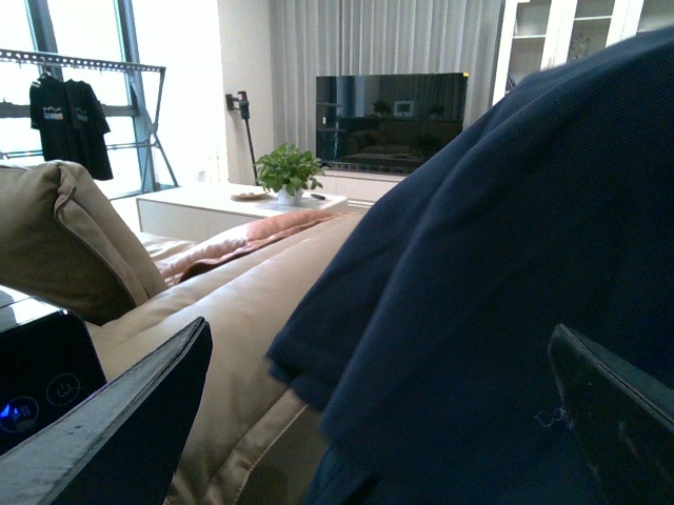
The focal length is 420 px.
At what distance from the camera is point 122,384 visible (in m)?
0.07

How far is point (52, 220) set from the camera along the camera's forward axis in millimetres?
559

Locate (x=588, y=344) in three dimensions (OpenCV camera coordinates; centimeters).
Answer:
(5.3, 1.8, 8.7)

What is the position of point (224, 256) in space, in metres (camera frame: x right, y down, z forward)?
(-0.252, -0.006, 0.946)

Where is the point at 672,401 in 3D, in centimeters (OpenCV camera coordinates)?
(5.7, 2.4, 7.1)

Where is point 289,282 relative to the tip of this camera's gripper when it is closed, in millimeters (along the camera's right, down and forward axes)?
(-83, 18, 539)

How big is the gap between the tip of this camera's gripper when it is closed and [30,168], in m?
0.66

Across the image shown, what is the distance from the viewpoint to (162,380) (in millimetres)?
76

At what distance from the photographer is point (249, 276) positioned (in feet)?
2.12

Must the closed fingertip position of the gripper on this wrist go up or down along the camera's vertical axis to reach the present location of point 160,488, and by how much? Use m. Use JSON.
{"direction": "down", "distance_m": 0.026}

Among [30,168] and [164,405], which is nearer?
[164,405]

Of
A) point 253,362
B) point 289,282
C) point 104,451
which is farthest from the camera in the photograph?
point 289,282

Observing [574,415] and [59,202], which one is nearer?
[574,415]

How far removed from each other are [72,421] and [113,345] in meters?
0.47

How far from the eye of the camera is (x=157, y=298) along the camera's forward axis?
609 mm

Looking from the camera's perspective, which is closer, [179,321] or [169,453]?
[169,453]

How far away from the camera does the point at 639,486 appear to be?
7.3 centimetres

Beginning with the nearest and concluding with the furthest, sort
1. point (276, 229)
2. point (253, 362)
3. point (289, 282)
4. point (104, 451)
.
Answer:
point (104, 451), point (253, 362), point (289, 282), point (276, 229)

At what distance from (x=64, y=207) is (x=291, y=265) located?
0.33m

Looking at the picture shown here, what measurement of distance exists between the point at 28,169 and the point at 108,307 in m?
0.23

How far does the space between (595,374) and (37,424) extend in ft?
0.88

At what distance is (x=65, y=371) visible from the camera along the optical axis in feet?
0.80

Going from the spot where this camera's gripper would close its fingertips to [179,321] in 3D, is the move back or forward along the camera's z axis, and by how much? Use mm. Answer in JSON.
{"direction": "forward", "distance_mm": 408}

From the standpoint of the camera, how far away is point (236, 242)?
99.0 cm

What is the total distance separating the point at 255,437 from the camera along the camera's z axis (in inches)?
16.97

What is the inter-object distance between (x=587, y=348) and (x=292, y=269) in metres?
0.61

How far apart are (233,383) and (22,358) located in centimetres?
23.5
